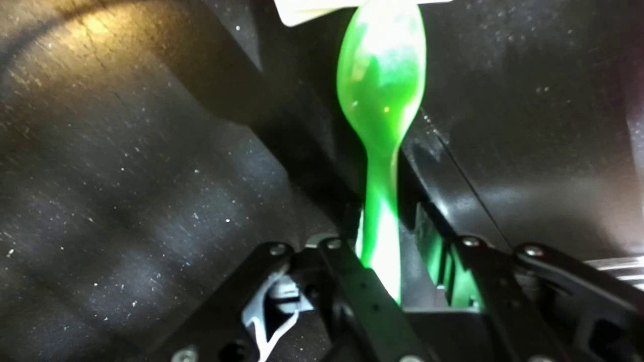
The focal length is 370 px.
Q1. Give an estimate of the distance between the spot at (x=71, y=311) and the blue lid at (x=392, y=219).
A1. I don't see a blue lid.

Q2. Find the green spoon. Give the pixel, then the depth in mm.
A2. (x=380, y=156), 139 mm

